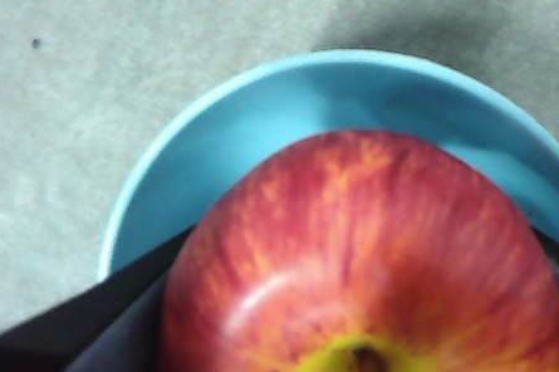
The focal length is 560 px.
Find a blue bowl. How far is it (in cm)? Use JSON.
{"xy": [295, 98], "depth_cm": 14.7}
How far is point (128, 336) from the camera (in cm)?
9.0
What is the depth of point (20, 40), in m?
0.194
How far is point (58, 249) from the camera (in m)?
0.197
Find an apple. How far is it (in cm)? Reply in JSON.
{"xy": [364, 259], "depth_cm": 8.0}
